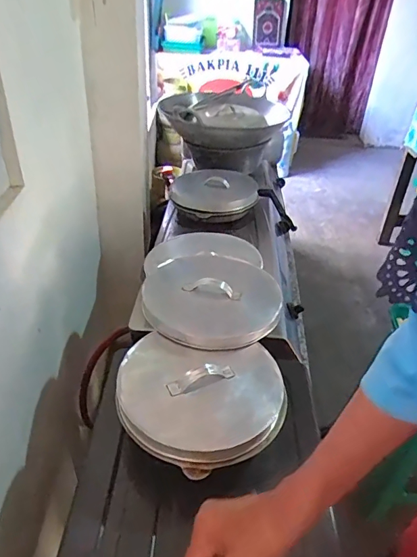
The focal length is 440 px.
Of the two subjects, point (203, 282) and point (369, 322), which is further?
point (369, 322)

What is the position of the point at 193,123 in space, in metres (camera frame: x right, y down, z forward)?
(-0.045, -0.471, 1.355)

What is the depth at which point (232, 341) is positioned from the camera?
731 millimetres

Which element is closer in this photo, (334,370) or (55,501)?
(55,501)

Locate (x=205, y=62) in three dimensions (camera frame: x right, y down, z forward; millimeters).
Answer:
(-16, -1296, 2696)

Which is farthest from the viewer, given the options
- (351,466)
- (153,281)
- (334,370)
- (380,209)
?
(380,209)

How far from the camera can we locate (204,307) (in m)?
0.783

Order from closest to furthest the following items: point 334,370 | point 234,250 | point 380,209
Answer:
point 234,250
point 334,370
point 380,209

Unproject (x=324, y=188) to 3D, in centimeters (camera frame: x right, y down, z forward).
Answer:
(72.6, -55.7, 275.3)

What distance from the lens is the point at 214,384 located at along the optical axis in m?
0.668

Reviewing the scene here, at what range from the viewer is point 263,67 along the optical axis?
2.669 meters

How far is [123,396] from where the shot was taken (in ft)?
2.057

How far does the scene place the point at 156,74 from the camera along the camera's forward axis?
8.889ft

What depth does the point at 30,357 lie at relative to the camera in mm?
818

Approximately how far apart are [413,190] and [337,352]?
3.228 feet

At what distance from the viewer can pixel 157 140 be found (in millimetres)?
2801

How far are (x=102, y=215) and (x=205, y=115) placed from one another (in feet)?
1.659

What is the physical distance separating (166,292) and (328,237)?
5.512 ft

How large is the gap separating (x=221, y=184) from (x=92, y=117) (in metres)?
0.402

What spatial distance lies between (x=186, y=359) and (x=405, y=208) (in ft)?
6.085

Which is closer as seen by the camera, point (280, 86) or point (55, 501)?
point (55, 501)

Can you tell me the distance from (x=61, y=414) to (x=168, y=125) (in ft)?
7.247

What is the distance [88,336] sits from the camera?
45.43 inches
